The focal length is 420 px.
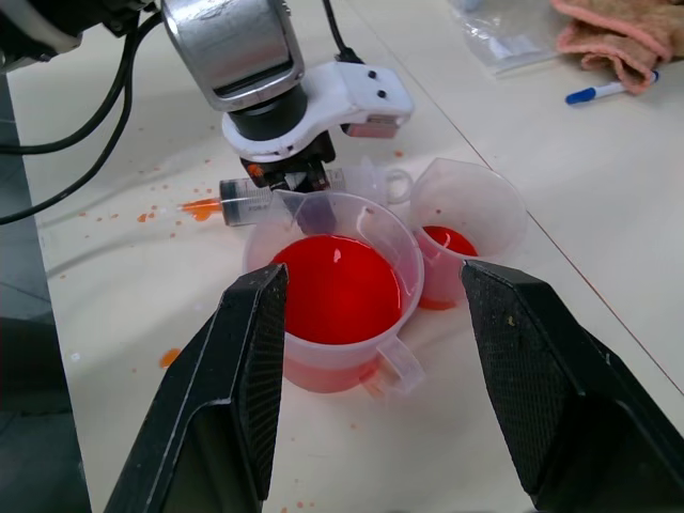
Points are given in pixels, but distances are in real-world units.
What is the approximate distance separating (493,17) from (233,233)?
434 millimetres

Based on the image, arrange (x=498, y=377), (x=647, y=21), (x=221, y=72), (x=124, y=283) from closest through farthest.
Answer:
(x=498, y=377) < (x=221, y=72) < (x=124, y=283) < (x=647, y=21)

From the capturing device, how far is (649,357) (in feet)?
1.02

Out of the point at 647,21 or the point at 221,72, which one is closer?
the point at 221,72

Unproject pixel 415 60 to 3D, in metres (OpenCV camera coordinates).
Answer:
(0.092, -0.229, 0.494)

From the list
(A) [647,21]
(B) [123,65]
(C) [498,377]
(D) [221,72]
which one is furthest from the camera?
(A) [647,21]

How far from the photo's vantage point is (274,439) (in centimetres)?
7.6

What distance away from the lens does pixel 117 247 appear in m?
0.34

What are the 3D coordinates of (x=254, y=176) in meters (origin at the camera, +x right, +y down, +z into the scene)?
(-0.052, -0.049, 0.266)

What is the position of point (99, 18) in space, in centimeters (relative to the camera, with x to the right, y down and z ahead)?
(-12.1, -12.0, 21.2)

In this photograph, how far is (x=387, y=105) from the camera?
9.45 inches

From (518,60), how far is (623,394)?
530 mm

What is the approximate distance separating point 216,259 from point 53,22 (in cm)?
17.9

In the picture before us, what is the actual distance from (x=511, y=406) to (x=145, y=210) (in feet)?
1.13

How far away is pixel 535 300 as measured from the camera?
0.07 m

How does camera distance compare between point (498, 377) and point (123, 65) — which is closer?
point (498, 377)

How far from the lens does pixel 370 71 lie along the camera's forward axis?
0.24 meters

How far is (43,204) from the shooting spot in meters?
0.34

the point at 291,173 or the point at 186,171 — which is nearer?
the point at 291,173

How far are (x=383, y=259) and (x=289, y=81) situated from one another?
0.401ft

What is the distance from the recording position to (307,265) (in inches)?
10.03

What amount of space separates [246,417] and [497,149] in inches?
16.52

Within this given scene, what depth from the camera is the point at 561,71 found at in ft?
1.63
